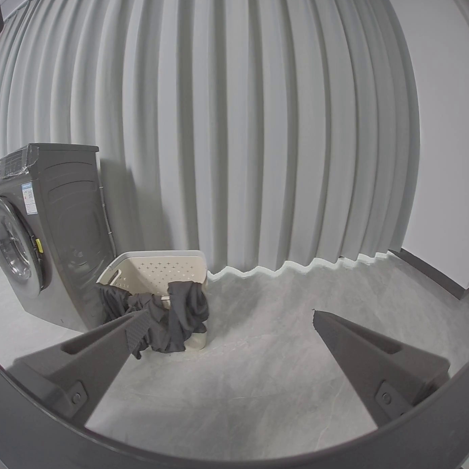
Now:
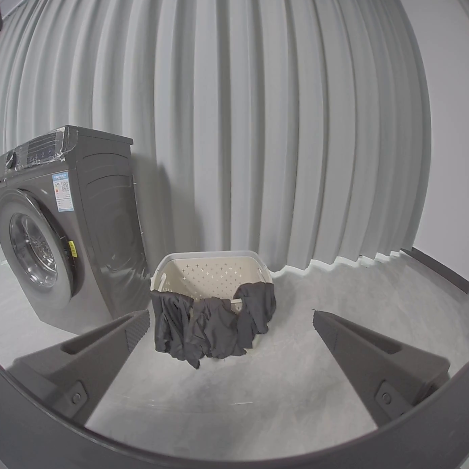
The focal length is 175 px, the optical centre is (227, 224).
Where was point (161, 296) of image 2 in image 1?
[101, 288]
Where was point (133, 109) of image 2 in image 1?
[102, 117]
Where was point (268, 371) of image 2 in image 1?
[211, 371]
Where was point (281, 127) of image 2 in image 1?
[242, 126]
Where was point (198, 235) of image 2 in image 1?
[167, 234]
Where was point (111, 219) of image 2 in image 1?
[74, 220]
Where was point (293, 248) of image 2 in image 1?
[263, 249]
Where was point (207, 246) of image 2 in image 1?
[174, 244]
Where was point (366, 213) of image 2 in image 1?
[344, 212]
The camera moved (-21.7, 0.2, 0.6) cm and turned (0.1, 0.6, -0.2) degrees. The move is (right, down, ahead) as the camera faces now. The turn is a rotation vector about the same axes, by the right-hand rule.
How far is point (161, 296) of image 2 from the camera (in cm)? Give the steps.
Match in image 1: (101, 288)
Lens distortion: too large to triangulate
Depth by eye ≈ 45.3 cm
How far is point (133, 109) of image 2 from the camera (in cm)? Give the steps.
Match in image 1: (102, 117)
Lens distortion: too large to triangulate
Depth by eye ≈ 74.1 cm
